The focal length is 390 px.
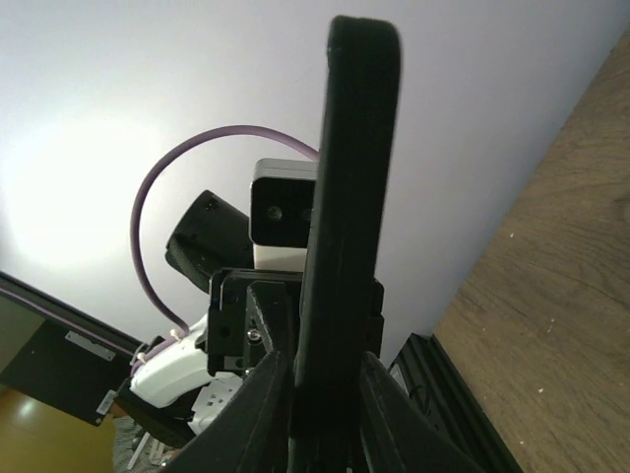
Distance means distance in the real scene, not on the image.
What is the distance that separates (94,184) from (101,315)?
0.877 ft

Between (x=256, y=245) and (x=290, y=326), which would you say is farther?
(x=256, y=245)

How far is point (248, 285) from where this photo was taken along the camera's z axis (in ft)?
0.669

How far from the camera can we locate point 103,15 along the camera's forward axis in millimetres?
623

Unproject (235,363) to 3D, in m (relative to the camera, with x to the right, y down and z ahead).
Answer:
(-0.045, 0.074, 0.224)

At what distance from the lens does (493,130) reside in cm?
67.0

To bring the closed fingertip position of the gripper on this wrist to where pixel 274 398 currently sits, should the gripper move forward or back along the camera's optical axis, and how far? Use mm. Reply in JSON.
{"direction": "back", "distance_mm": 24}

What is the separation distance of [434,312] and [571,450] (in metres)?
0.411

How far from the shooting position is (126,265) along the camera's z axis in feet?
2.411

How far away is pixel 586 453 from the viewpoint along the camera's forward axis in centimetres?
31.8

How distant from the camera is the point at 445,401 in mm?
524

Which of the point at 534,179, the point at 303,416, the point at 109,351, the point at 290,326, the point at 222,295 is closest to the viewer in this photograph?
the point at 303,416

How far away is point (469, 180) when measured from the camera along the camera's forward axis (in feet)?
2.257

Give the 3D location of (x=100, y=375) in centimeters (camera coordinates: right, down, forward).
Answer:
(-47.7, 31.3, 85.5)

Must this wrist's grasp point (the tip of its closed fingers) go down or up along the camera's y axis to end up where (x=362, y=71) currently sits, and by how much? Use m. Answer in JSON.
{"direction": "up", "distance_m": 0.061}

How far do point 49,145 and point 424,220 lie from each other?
684 mm

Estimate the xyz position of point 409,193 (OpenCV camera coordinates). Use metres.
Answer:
(0.176, -0.078, 0.696)

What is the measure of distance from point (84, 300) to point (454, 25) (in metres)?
0.852

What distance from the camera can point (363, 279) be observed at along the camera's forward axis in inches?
2.69

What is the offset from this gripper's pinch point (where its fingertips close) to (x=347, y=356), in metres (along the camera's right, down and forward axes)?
(0.005, -0.012, -0.023)

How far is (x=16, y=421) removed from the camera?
2946mm

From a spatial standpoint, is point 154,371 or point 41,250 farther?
point 41,250

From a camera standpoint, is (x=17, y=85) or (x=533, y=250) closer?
(x=533, y=250)

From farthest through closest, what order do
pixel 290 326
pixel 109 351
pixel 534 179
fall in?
pixel 109 351
pixel 534 179
pixel 290 326

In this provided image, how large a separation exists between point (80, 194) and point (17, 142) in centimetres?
13.5

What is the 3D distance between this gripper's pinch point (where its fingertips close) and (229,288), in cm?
12.2

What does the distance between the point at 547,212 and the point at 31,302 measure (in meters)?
0.924
